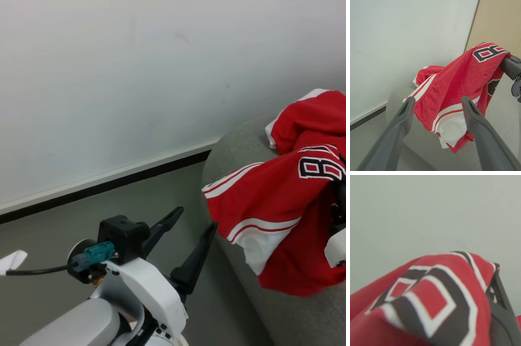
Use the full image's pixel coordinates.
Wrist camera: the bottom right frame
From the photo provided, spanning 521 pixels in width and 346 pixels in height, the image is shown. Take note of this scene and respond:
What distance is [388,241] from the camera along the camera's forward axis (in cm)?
66.3

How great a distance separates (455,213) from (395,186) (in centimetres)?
15.7

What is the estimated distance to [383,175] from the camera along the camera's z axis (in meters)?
0.60

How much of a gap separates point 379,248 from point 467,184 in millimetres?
287

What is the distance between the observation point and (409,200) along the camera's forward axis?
0.62 metres

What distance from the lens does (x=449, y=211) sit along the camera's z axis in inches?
24.20

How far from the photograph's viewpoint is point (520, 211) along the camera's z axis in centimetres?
59.1

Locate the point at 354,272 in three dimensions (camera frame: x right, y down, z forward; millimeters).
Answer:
(-217, 31, 705)

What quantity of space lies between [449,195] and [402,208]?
0.12 meters

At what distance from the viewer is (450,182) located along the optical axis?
1.934 feet

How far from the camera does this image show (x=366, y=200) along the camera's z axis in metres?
0.63

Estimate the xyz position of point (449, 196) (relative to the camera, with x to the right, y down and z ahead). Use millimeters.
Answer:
(34, -162, 602)

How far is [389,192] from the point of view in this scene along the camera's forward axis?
2.021ft

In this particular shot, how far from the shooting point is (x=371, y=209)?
2.088 feet

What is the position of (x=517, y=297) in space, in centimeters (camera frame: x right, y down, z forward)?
(24.2, 11.2, 68.0)
